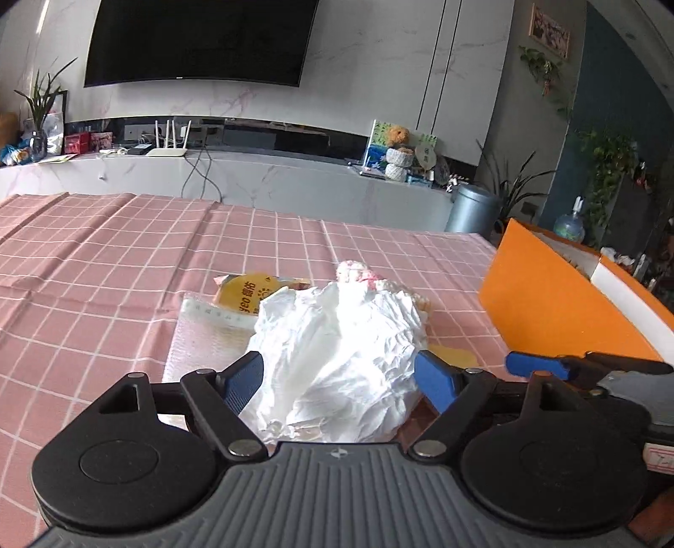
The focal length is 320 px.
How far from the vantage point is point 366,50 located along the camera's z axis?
4.319 ft

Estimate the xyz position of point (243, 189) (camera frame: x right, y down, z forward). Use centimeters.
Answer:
(-42.8, -39.0, 137.2)

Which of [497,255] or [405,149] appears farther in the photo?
[405,149]

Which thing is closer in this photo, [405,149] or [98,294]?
[98,294]

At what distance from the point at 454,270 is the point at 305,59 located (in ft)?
4.620

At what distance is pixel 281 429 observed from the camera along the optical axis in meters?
0.129

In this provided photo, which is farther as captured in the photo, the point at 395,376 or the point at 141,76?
the point at 141,76

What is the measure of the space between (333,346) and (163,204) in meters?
0.457

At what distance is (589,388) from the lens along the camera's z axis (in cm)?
13.4

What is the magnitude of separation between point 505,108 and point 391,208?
1055mm

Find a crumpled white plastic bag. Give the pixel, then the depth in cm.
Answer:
(337, 354), 14.8 cm

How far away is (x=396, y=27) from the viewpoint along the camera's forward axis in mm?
1254

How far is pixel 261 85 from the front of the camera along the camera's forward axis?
133.9 cm

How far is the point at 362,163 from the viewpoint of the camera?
1.658 metres

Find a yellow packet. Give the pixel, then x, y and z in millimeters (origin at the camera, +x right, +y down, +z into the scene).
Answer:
(249, 291), at (-69, 13, 241)

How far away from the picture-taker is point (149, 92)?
48.08 inches

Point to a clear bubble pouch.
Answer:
[206, 337]

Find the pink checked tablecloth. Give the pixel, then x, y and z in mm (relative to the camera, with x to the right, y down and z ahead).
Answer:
(126,261), at (-242, -15, 304)

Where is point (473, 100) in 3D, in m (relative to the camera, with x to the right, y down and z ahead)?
(0.795, -1.018, 1.514)

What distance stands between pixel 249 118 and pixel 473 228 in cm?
124.6

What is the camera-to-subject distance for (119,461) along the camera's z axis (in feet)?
0.148
